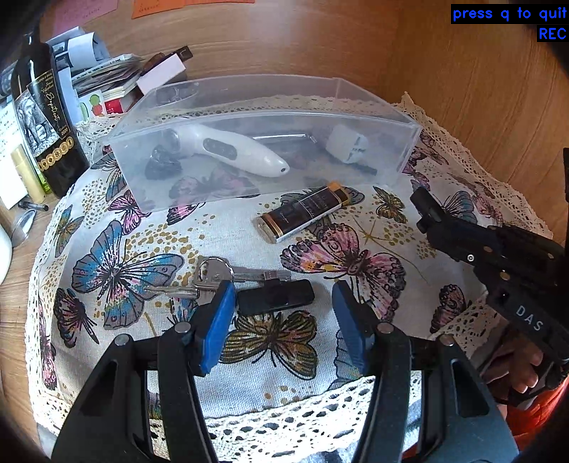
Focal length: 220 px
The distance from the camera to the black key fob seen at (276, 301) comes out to 118 millimetres.
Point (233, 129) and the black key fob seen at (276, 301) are 107 millimetres apart.
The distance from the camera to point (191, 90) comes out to 218 millimetres.
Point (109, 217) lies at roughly 148 millimetres from the camera.
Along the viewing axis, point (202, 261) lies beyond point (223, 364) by 38 millimetres.
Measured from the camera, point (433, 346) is 61 millimetres away.
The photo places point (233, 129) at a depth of 124 millimetres.
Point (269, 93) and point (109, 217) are 253 millimetres apart.
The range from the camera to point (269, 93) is 263 millimetres.
